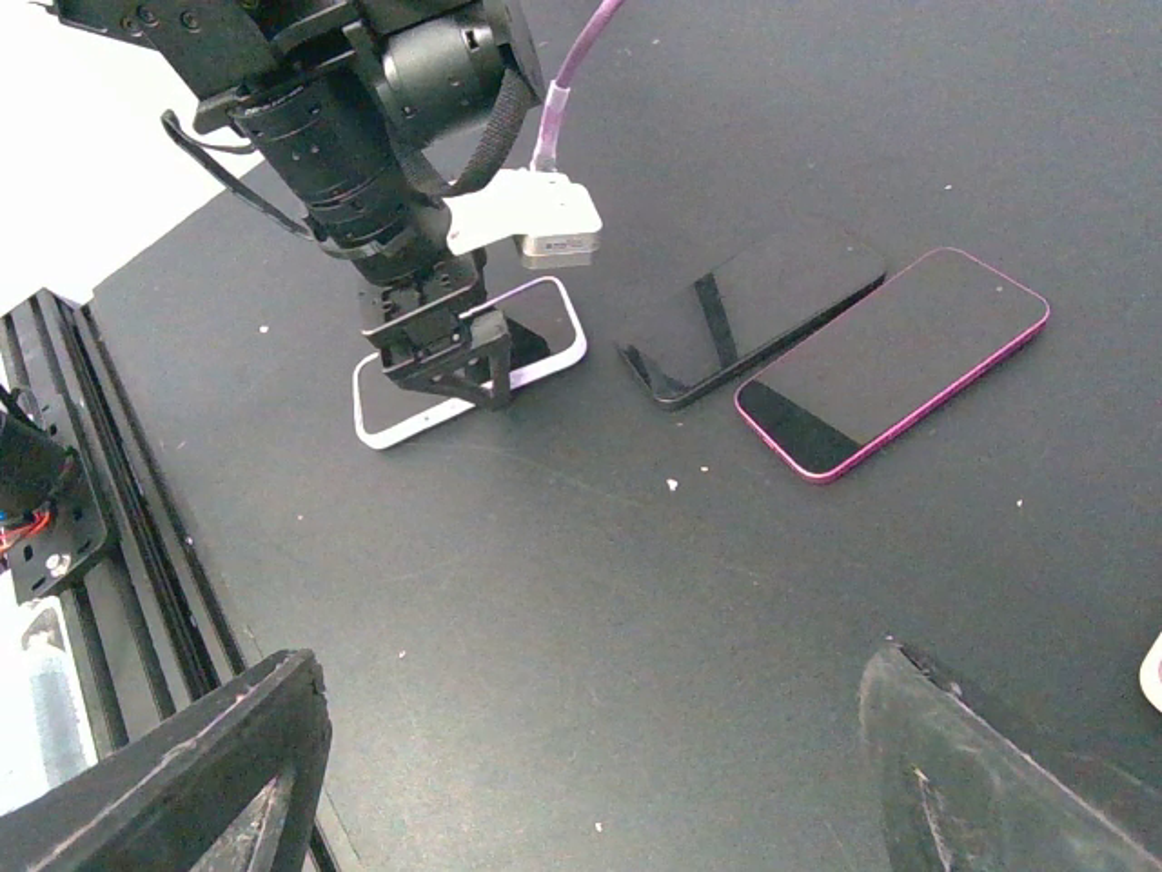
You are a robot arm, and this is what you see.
Question: Would turning the camera right swing it toward or away from the pink-rimmed phone at 926,335?
Answer: toward

Question: Going from the bottom of the image toward the top, which do you get to later: the dark phone at 776,291 or the pink-cased phone at 861,449?
Answer: the dark phone

